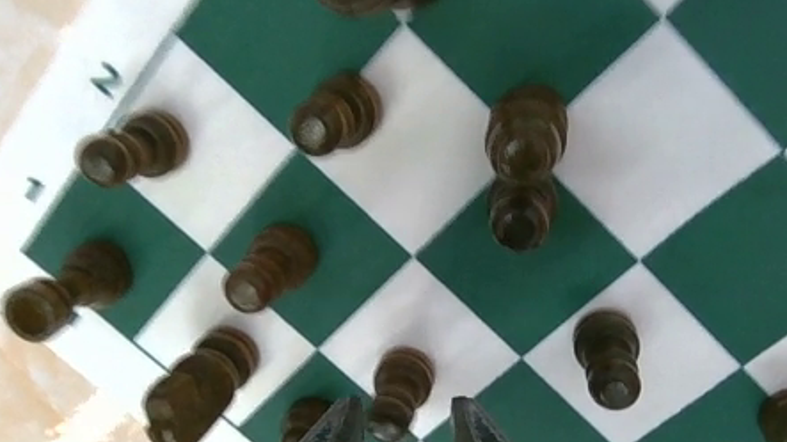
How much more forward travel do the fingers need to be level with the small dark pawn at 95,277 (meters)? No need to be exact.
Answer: approximately 0.04 meters
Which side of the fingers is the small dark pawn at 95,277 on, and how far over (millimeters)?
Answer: left 77 millimeters
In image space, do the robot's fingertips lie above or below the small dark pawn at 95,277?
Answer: below
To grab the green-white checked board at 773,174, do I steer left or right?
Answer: right
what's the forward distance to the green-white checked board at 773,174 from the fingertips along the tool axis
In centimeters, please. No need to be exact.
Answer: approximately 4 centimeters
